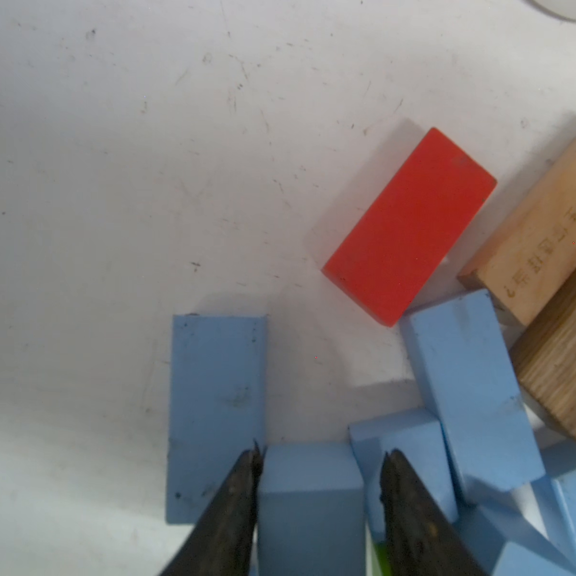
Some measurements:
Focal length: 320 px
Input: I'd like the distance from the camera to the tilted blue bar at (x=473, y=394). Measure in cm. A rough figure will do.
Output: Estimated at 11cm.
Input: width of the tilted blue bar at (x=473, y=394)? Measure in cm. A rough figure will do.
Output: Close to 3cm.
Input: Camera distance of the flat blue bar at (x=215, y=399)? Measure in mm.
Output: Somewhere near 102mm.
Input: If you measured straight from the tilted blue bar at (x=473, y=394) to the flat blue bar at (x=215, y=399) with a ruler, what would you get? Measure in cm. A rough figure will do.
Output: The distance is about 8cm.
